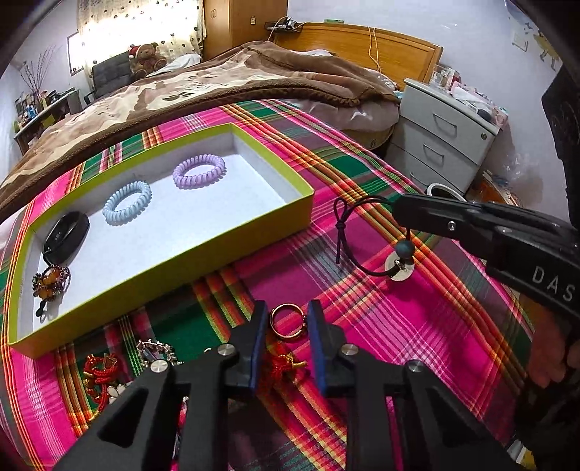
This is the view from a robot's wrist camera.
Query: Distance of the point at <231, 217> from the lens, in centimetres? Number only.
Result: 17
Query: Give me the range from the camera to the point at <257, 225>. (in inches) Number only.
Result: 5
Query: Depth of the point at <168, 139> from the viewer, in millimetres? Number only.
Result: 259
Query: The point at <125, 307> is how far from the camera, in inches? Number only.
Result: 4
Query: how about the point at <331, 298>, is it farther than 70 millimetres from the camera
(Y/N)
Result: Y.
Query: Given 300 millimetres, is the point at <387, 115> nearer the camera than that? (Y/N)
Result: N.
